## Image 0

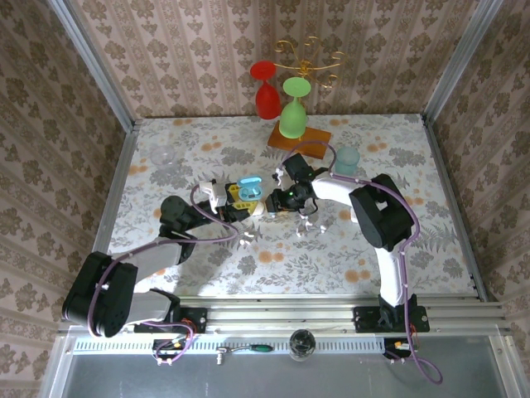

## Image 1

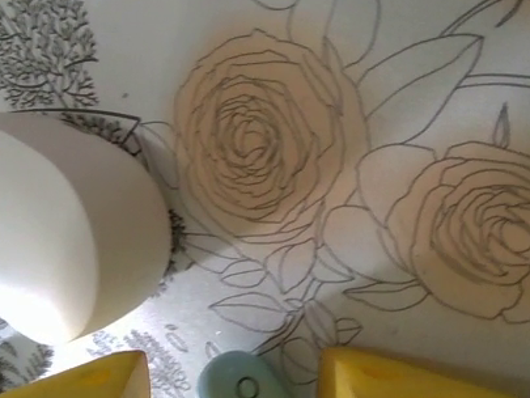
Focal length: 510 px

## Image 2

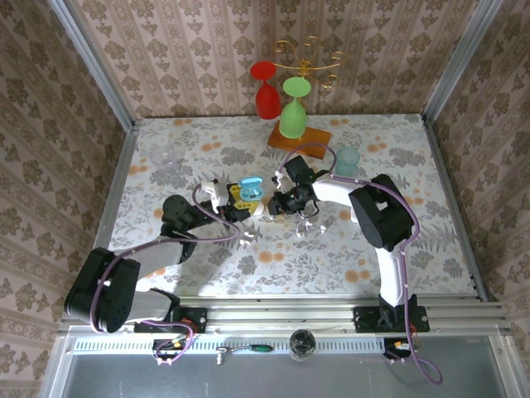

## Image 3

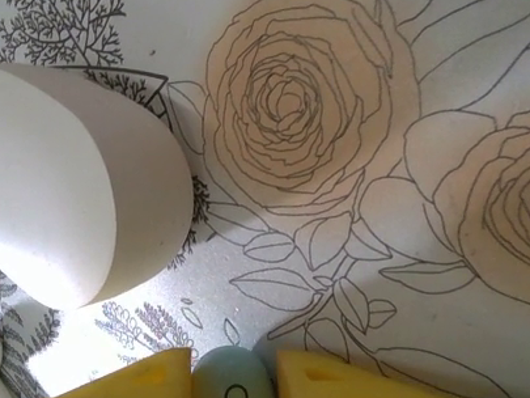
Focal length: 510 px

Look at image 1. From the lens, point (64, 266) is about 8.9 centimetres away.
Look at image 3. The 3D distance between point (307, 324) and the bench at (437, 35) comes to 5.2 centimetres.
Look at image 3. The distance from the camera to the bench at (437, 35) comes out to 7.3 centimetres.
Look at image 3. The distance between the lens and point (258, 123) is 9.1 centimetres.
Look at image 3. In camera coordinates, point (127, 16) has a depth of 10.4 centimetres.
